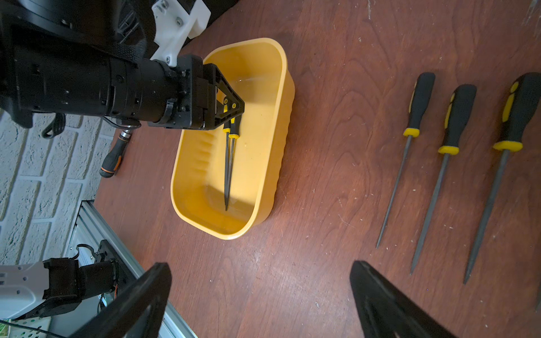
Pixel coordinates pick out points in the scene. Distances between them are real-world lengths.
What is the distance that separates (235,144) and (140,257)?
334 mm

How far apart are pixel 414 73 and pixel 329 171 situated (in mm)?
134

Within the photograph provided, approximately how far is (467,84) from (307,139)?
0.15 meters

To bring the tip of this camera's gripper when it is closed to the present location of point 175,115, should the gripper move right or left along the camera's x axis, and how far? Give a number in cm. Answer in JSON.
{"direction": "left", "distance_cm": 9.1}

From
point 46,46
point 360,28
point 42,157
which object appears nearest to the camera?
point 46,46

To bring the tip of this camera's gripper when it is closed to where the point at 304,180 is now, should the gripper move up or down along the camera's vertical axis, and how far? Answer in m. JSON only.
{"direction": "up", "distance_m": 0.032}

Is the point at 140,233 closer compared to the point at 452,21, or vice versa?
the point at 452,21

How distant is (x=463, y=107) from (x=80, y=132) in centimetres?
82.3

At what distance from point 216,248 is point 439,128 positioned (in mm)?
327

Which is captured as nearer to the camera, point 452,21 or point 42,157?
point 452,21

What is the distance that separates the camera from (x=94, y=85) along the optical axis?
0.15m

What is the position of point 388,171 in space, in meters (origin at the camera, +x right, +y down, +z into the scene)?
(0.139, 0.005, 0.207)

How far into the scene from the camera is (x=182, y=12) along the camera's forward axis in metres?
0.20

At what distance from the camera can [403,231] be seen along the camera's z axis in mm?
194

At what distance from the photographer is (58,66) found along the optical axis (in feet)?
0.42

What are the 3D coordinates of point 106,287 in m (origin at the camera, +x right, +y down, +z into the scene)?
(-0.340, 0.250, 0.417)

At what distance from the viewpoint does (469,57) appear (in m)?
0.19

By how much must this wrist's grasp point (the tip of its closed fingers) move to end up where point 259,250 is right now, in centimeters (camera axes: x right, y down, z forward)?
(-0.3, 6.3, 17.8)

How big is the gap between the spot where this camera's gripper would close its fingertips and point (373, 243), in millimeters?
165

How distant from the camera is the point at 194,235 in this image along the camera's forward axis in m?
0.34

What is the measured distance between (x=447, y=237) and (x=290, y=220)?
0.512ft

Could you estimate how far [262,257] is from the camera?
0.27 meters

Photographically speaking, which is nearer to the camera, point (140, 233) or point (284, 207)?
point (284, 207)

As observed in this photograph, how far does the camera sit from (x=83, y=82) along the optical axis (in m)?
0.14

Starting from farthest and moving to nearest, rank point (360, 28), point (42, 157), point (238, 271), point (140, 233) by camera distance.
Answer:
point (42, 157), point (140, 233), point (238, 271), point (360, 28)

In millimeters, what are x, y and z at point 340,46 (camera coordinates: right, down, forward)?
(105, -148, 252)

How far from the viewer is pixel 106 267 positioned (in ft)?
1.40
